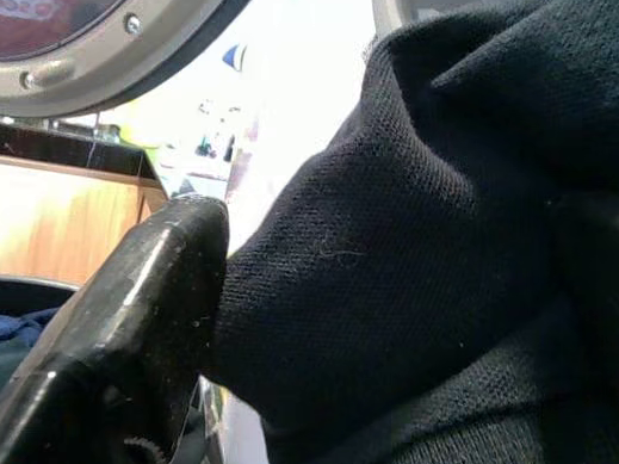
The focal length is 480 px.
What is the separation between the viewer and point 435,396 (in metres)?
0.089

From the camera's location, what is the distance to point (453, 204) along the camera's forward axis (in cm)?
9.1

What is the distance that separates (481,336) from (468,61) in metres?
0.054

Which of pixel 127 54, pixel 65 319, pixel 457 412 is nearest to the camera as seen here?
pixel 65 319

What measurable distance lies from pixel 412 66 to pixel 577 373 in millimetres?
67

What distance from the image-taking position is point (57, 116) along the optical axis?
273mm

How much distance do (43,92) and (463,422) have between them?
10.88 inches

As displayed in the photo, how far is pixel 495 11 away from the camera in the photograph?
9.5cm

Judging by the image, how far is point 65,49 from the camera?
0.839 ft

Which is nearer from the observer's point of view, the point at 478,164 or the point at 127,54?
the point at 478,164

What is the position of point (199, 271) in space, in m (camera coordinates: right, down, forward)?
(-0.019, 0.007, 0.085)

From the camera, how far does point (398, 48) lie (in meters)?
0.099

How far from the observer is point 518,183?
0.307ft

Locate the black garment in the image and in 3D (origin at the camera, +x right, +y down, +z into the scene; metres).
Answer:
(433,227), at (0.024, -0.001, 0.091)

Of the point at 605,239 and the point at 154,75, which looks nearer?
the point at 605,239

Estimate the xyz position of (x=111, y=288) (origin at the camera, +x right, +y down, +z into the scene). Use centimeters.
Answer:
(-2.7, 0.8, 6.6)

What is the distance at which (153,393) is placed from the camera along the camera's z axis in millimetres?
65
